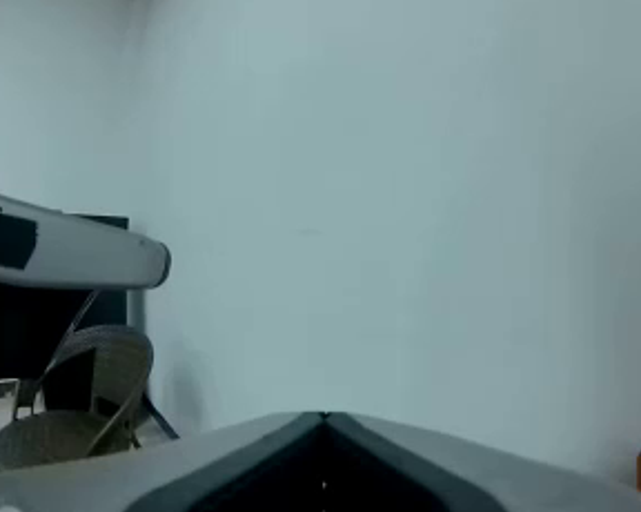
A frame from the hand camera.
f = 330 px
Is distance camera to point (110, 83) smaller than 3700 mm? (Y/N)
Y.

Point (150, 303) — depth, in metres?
1.32 m.

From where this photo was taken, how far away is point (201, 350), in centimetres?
101 cm.

